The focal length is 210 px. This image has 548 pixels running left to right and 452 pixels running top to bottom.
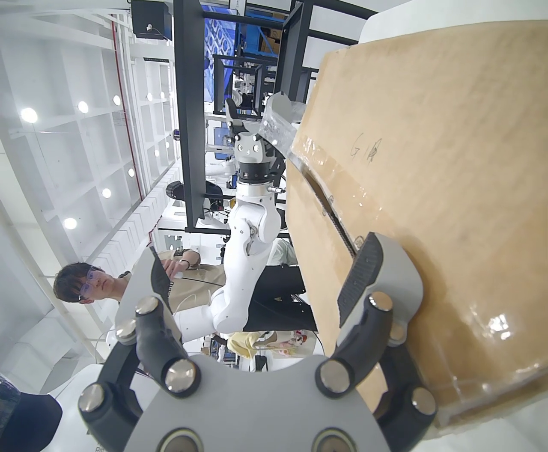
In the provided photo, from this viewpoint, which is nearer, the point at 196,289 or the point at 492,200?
the point at 492,200

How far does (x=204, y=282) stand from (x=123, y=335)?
1006mm

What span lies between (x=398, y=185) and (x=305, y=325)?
1065 millimetres

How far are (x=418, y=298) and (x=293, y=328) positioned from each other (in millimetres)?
1060

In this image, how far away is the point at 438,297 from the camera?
7.7 centimetres

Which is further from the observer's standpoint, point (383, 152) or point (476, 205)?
point (383, 152)

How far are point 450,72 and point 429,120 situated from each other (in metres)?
0.020

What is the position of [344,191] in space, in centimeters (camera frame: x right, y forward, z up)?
(5.5, 15.3, 2.2)

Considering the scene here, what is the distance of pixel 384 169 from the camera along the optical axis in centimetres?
11.5

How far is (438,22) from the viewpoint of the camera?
0.256m

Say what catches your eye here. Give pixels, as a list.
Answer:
- tape (278, 124)

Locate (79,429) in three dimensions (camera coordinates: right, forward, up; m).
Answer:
(-0.333, 0.309, -0.361)

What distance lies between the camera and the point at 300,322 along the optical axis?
3.320 feet

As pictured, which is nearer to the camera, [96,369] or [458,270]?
[458,270]

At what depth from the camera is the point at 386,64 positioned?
11.9 centimetres

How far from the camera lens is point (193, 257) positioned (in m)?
1.069

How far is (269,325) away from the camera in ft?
3.222

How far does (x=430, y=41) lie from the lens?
0.299 ft
